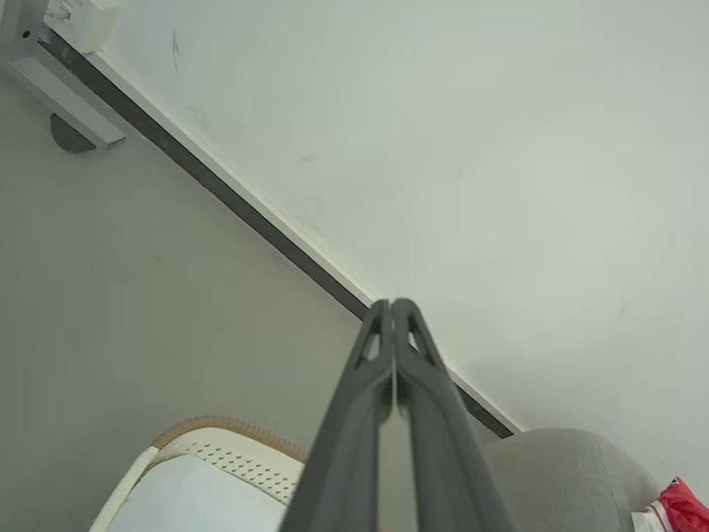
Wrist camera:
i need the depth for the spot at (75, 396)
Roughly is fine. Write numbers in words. four hundred thirty millimetres
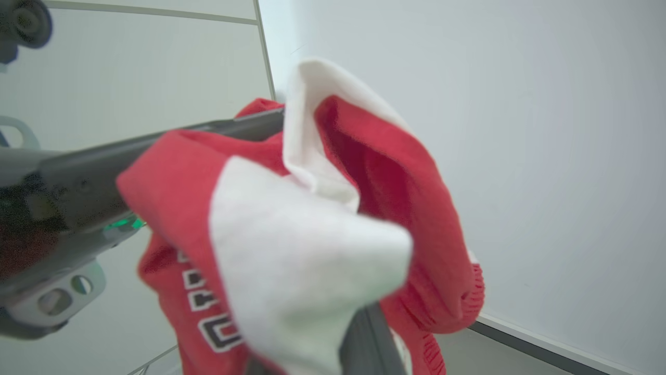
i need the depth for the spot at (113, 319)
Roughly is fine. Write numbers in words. four hundred eighty-three millimetres
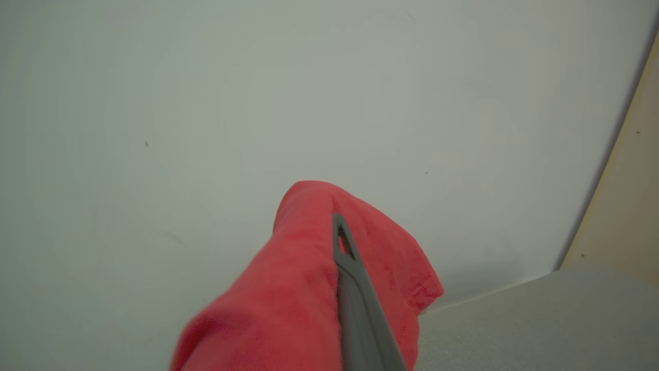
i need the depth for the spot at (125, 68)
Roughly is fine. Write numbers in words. three hundred thirty millimetres
